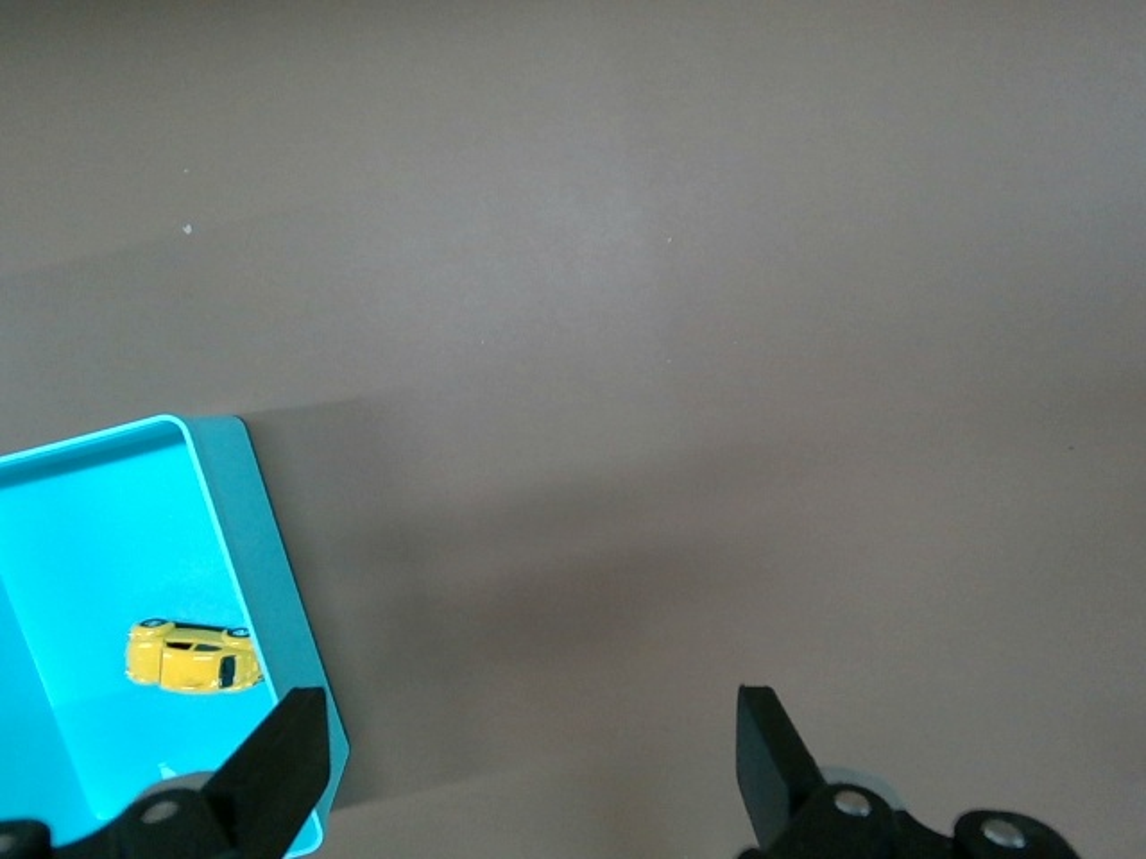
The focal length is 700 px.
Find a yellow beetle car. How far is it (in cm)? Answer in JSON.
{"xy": [176, 657], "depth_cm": 52.8}
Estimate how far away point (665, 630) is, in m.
0.580
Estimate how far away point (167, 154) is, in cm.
51.5
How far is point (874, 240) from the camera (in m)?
0.543
